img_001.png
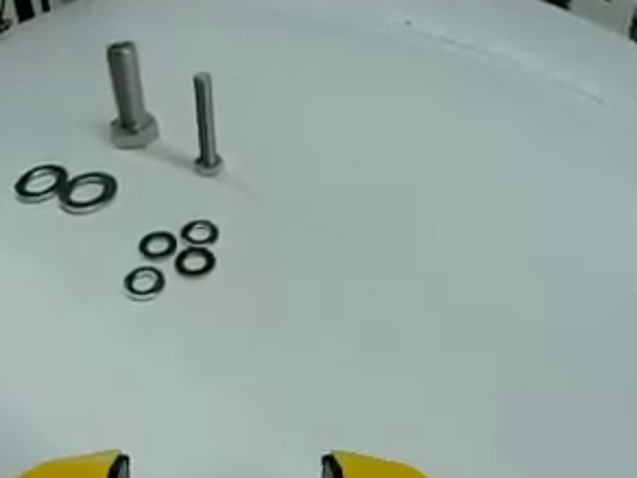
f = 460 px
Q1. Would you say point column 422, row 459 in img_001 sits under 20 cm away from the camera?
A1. Yes

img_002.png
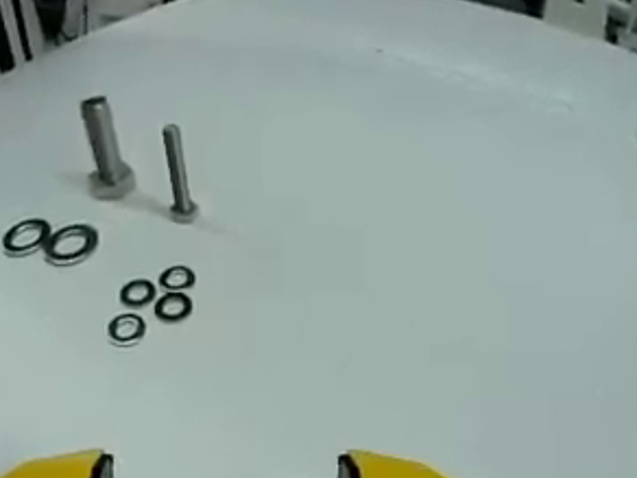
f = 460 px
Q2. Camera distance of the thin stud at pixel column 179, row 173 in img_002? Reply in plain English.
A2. The z-distance from the camera to the thin stud at pixel column 179, row 173 in img_002 is 25.8 cm.

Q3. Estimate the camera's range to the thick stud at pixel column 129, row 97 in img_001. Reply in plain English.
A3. Measured from the camera, the thick stud at pixel column 129, row 97 in img_001 is 26.4 cm away.

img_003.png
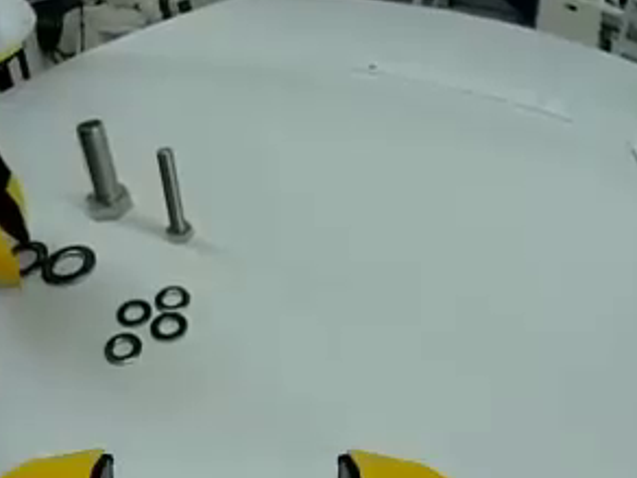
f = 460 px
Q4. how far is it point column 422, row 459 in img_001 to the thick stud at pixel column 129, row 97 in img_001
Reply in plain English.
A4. A straight line from point column 422, row 459 in img_001 to the thick stud at pixel column 129, row 97 in img_001 would be 25.7 cm long.

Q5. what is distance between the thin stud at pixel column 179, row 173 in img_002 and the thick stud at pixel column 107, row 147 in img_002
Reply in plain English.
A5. The real-world distance between the thin stud at pixel column 179, row 173 in img_002 and the thick stud at pixel column 107, row 147 in img_002 is approximately 6.3 cm.

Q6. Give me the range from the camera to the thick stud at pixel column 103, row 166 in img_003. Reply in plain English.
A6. From where the picture was taken, the thick stud at pixel column 103, row 166 in img_003 is about 28.2 cm away.

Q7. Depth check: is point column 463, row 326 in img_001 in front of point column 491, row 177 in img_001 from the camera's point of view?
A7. Yes

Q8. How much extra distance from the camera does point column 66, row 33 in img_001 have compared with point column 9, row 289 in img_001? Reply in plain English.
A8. The difference in camera distance, point column 66, row 33 in img_001 minus point column 9, row 289 in img_001, is 27.1 cm.

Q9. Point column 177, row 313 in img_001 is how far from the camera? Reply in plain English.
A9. The camera's distance to point column 177, row 313 in img_001 comes out to 19.2 cm.

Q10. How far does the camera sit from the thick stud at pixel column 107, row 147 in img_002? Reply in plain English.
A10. The depth at the thick stud at pixel column 107, row 147 in img_002 is 27.6 cm.

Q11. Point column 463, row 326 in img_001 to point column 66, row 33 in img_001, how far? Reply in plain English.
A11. The distance of point column 463, row 326 in img_001 from point column 66, row 33 in img_001 is about 53.0 cm.

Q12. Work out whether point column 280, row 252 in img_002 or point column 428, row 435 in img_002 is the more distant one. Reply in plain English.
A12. Comparing point column 428, row 435 in img_002 and point column 280, row 252 in img_002, the more distant object is point column 280, row 252 in img_002.

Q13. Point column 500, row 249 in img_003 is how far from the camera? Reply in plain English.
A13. Point column 500, row 249 in img_003 appears at a camera distance of 28.9 cm.

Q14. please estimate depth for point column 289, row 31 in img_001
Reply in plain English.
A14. The image puts point column 289, row 31 in img_001 at a depth of 46.6 cm.

